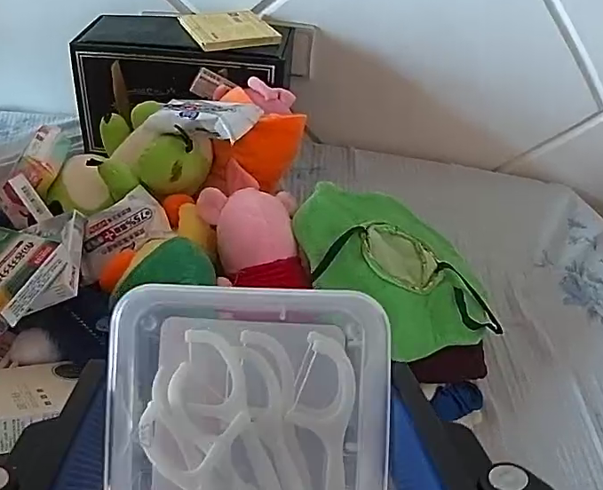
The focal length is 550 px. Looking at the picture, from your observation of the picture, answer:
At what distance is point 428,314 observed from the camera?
49.6 cm

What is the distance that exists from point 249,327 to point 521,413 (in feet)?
1.61

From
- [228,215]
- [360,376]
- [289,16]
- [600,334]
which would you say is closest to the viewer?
[360,376]

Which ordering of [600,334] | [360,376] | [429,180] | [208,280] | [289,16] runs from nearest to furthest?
[360,376] → [208,280] → [600,334] → [289,16] → [429,180]

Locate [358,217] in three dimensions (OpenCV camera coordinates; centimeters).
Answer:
(5.6, -2.6, 53.7)

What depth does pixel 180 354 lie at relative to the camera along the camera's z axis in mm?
112

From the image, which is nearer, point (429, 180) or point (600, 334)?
point (600, 334)

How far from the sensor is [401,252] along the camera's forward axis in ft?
1.79

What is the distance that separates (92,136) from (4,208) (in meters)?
0.22

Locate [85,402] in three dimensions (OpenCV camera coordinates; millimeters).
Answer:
(-40, 30, 95)

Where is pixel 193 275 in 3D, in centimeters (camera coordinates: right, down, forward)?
(-9.1, 2.6, 45.4)

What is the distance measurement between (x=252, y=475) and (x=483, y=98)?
768mm

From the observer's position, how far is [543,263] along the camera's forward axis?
680 mm

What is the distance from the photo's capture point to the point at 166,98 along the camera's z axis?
65.9cm

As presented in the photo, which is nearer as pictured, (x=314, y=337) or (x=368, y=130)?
(x=314, y=337)

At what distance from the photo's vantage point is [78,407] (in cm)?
9.4

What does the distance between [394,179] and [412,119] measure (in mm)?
103

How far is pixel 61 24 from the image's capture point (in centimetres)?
73.3

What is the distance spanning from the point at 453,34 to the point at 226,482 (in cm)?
72.8

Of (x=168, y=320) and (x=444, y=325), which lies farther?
(x=444, y=325)

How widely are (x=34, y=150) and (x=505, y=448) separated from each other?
57.7cm

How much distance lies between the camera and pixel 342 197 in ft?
1.80

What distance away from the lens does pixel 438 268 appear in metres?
0.55
